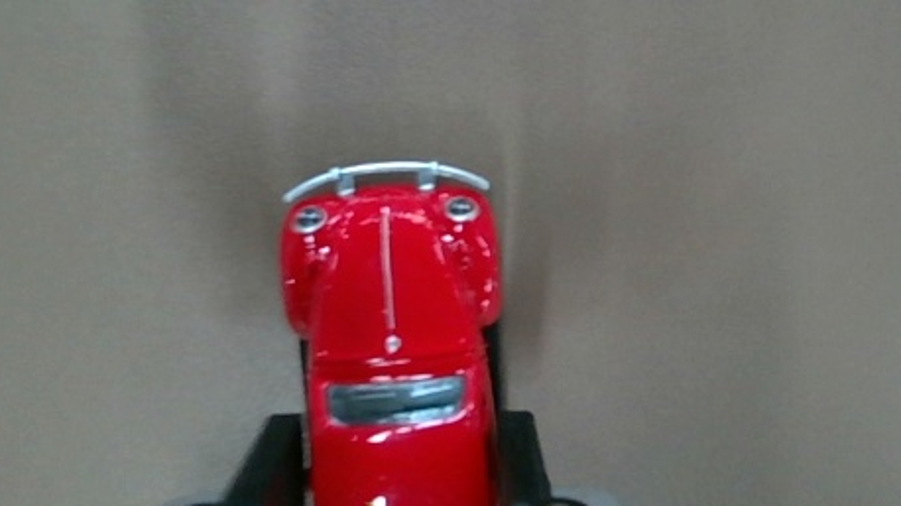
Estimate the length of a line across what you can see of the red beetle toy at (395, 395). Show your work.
Actual size ≈ 3.5 cm
Endpoints: (308, 397), (493, 393)
Size in pixels = √((493 - 308)² + (397 - 393)²) = 185 px
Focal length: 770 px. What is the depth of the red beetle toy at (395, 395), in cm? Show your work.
Distance from the camera = focal length · actual size / size in pixels = 770 · 3.5 / 185 = 14.6 cm
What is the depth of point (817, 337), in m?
0.18
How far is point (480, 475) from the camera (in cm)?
14.2
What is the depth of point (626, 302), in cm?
17.6
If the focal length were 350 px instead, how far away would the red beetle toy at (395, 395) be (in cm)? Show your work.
Distance from the camera = focal length · actual size / size in pixels = 350 · 3.5 / 185 = 6.6 cm
